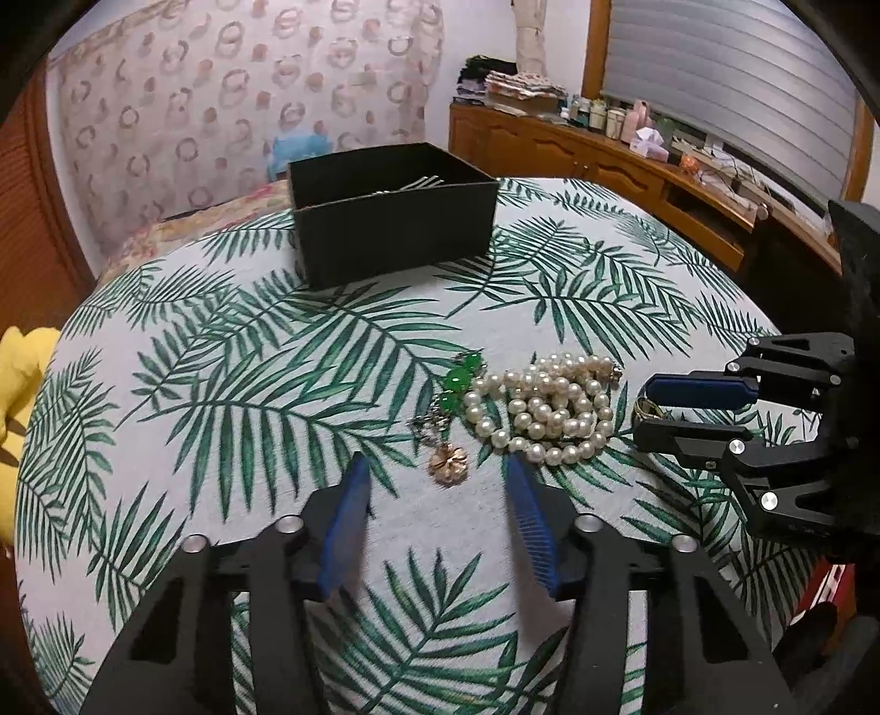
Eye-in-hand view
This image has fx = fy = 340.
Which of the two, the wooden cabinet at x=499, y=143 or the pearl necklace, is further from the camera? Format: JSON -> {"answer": "wooden cabinet"}
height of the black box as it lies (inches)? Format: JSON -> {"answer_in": 2.3}
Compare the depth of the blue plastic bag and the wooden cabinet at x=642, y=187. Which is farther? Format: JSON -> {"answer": "blue plastic bag"}
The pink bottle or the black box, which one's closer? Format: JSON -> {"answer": "black box"}
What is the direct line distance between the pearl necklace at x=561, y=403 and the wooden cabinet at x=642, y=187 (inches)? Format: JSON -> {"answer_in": 50.6}
